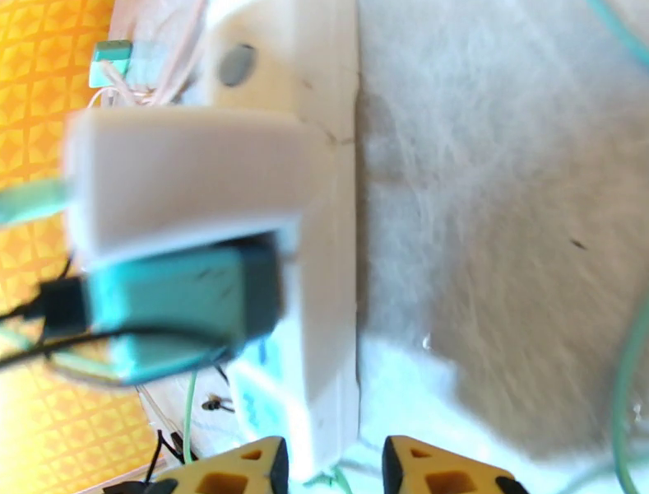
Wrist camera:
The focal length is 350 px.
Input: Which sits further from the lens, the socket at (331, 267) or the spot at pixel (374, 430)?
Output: The spot at pixel (374, 430).
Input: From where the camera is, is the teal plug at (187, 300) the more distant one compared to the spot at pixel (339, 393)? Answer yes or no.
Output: No.
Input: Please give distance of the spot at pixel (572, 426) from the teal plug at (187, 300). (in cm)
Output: 10.5 centimetres.
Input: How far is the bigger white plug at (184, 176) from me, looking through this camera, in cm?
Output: 5.9 centimetres.
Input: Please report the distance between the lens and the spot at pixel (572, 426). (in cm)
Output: 6.6 centimetres.
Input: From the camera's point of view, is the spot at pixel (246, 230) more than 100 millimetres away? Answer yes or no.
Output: No.
